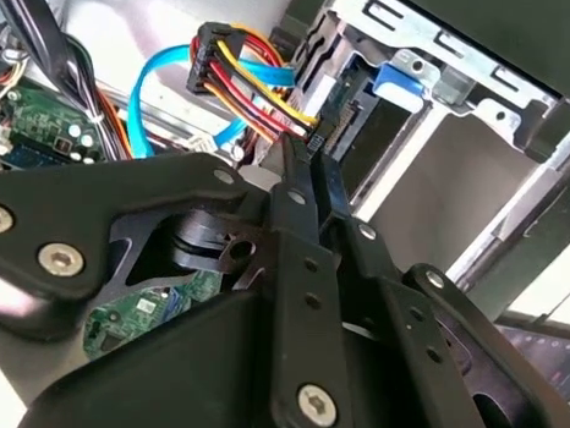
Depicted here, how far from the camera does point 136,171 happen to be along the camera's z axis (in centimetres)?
9.8

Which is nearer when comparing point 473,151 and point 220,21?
point 473,151

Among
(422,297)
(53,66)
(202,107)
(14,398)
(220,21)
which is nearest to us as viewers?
(14,398)

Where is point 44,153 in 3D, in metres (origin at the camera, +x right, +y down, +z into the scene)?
(-0.159, -0.040, 0.312)

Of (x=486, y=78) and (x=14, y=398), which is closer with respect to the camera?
(x=14, y=398)

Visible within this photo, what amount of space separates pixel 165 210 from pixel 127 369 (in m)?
0.038

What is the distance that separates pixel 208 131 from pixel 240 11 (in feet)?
0.270

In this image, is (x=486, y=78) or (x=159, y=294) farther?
(x=159, y=294)

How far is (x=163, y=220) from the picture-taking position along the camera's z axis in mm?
103

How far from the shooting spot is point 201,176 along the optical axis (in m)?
0.110

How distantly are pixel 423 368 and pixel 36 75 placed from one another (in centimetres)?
30.9

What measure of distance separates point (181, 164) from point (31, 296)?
5.1 centimetres

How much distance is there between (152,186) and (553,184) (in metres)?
0.141

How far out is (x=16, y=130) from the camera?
1.021 feet

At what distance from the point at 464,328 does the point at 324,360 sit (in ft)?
0.153

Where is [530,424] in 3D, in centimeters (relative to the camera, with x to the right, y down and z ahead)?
(4.5, 3.9, 9.1)

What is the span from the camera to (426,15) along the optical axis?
141mm

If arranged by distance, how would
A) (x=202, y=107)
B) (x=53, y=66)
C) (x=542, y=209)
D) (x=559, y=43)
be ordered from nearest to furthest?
(x=559, y=43) → (x=542, y=209) → (x=53, y=66) → (x=202, y=107)

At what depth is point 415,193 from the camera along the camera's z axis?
0.285m

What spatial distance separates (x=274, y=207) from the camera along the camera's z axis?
11.7 cm

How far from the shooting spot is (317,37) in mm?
233

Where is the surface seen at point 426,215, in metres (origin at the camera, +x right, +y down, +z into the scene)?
(0.076, 0.001, 0.264)

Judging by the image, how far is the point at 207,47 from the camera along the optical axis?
6.51 inches
